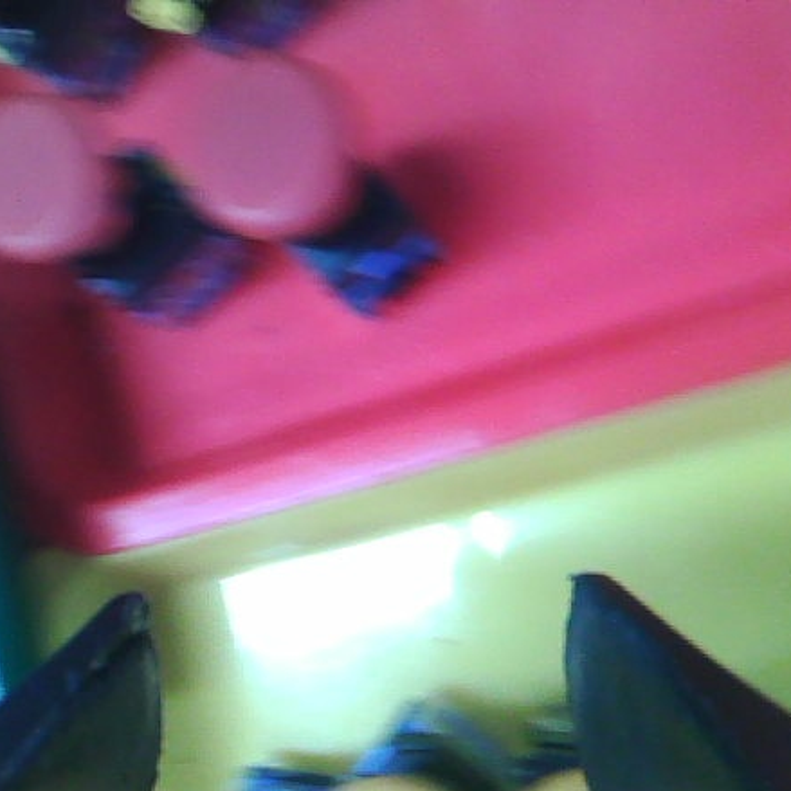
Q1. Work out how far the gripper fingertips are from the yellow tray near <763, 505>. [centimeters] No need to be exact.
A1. The fingertips are 14 cm from the yellow tray near <763, 505>.

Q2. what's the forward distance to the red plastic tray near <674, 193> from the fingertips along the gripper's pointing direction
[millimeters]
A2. That'd be 139 mm.

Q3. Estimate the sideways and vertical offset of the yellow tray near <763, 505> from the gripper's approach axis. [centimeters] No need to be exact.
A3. To center the yellow tray near <763, 505> on the tool axis, the gripper moves 10 cm right and 3 cm down.

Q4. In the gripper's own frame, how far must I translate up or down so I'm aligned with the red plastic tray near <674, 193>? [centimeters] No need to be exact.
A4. For the arm to point straight at the red plastic tray near <674, 193>, its up/down shift in the gripper's own frame is 4 cm up.

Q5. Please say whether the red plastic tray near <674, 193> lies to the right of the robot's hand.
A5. Yes

